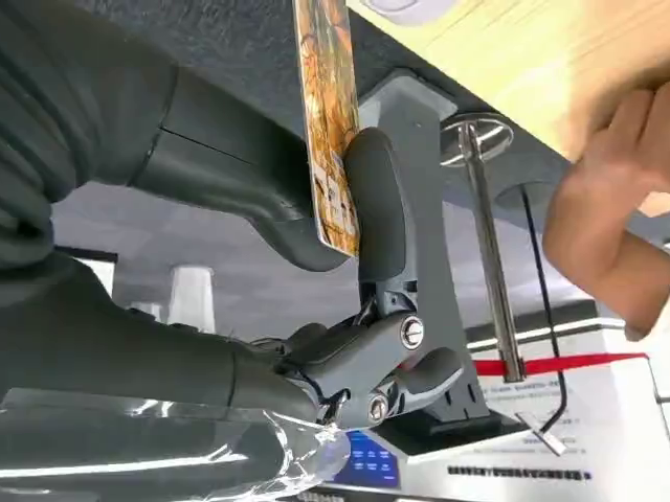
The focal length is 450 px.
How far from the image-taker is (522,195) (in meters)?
2.26

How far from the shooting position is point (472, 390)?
1.16 metres

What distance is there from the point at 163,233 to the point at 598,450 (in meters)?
4.88

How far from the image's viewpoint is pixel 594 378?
4.80m

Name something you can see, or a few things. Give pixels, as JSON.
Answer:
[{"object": "card", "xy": [327, 116]}]

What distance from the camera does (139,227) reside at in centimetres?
231.7

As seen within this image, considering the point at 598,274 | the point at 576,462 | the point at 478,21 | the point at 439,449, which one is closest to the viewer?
the point at 478,21

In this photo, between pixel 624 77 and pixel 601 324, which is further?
pixel 601 324

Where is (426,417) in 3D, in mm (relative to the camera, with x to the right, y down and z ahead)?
(219, 398, 1060)

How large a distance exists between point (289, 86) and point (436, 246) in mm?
662

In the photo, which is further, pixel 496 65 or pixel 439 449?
pixel 439 449

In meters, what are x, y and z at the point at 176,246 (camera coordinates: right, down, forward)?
(-0.865, -0.025, 2.552)

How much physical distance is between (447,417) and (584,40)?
3.181 feet

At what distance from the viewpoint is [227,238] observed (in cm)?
253.4

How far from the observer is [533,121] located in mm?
330

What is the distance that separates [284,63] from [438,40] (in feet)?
3.78

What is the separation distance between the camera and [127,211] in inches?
84.93

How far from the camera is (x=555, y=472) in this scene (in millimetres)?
4927
